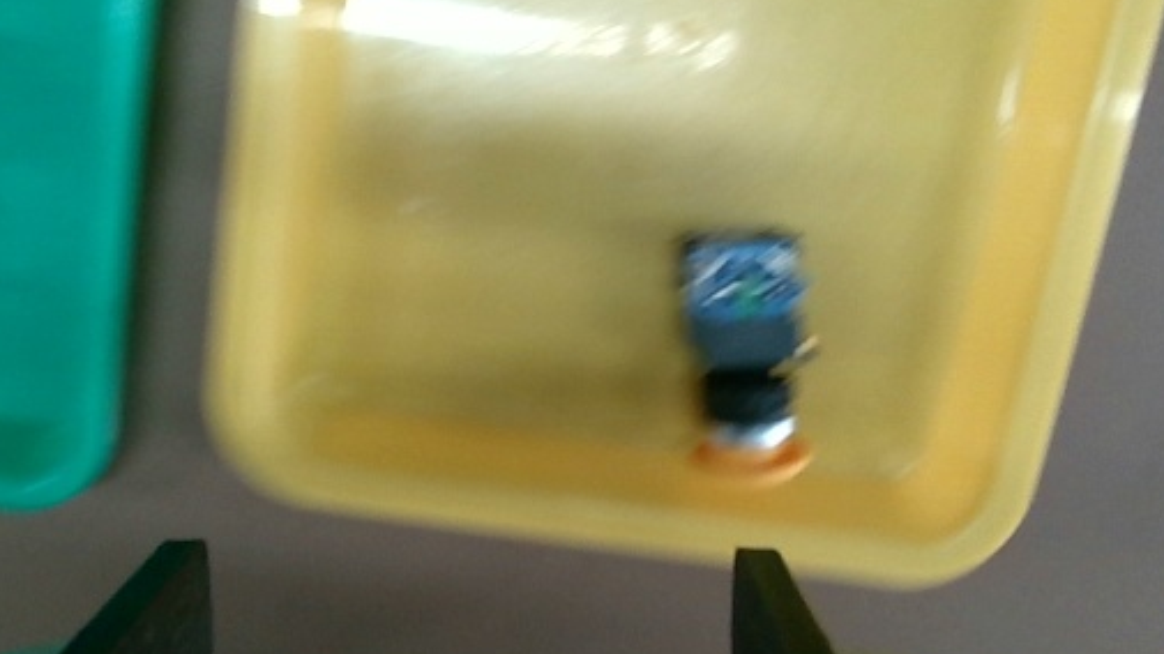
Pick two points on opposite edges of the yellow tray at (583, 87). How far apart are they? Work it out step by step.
Physical size ≈ 26.7 cm
Opposite edges: (240, 53), (1128, 142)
Size in the image = √((1128 − 240)² + (142 − 53)²) = 892 px
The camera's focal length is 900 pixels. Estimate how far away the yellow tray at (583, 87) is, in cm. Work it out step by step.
Depth = focal length × physical size ÷ size in the image = 900 × 26.7 ÷ 892 = 26.9 cm
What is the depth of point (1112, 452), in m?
0.313
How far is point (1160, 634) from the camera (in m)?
0.326
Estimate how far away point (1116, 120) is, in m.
0.266
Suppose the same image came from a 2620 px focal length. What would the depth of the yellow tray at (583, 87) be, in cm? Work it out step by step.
Depth = focal length × physical size ÷ size in the image = 2620 × 26.7 ÷ 892 = 78.4 cm
